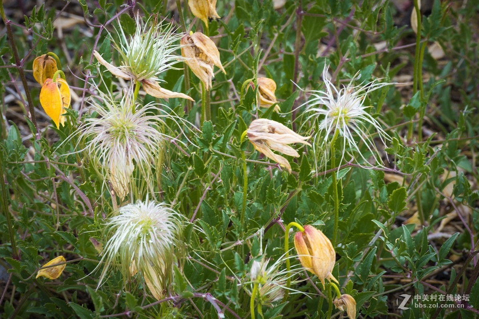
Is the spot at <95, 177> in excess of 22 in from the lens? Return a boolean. false
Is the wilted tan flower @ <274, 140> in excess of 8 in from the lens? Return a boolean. true
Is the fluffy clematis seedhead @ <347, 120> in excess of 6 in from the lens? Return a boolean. true
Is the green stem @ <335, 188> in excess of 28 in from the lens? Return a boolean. false
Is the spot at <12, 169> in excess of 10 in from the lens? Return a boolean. true
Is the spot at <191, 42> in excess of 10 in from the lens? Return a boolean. true
